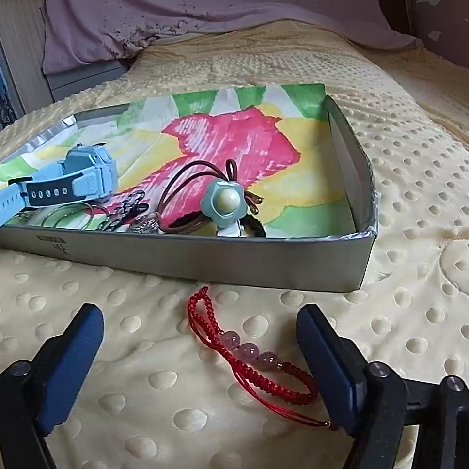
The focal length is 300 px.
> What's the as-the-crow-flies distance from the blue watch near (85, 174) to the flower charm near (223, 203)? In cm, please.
Approximately 10.3 centimetres.
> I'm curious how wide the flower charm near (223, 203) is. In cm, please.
I'd say 2.3 centimetres.
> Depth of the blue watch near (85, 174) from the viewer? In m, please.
About 0.191 metres.
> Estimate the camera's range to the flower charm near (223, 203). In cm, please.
It's 14.5 centimetres away.
